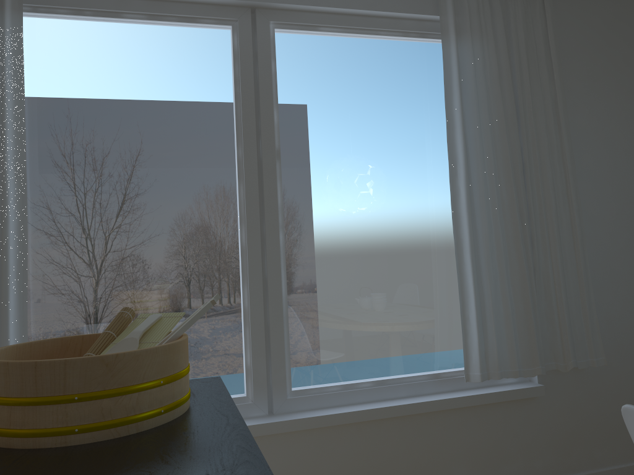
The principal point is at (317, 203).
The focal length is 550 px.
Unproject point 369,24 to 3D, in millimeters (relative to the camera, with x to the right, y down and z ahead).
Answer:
(273, -920, 2821)

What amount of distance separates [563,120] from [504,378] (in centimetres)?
139

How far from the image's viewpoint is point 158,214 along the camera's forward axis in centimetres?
246

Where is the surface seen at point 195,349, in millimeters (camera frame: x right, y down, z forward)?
(-538, 654, 2437)

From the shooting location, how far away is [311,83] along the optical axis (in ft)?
8.96

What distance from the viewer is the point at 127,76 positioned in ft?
8.17

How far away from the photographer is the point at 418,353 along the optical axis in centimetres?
272

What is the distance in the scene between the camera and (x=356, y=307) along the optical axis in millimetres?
2662

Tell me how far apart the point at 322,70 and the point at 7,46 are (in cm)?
139

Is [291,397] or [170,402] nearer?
[170,402]

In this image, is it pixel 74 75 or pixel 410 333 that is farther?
pixel 410 333

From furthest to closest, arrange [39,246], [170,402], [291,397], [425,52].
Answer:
[425,52]
[291,397]
[39,246]
[170,402]

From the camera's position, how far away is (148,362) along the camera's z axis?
0.96 m

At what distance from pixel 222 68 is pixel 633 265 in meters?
2.44

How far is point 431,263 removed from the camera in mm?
2797

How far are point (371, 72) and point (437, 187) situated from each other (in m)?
0.69

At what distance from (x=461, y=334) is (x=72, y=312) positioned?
1846mm

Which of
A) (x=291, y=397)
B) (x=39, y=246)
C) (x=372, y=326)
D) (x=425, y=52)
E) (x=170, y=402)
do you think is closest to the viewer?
(x=170, y=402)

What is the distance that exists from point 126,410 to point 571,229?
101 inches

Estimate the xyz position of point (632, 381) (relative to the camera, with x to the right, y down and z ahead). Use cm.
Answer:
(169, 96, 293)

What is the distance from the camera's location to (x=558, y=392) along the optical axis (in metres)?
2.80

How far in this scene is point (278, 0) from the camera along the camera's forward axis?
8.65 ft

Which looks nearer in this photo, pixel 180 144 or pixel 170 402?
pixel 170 402
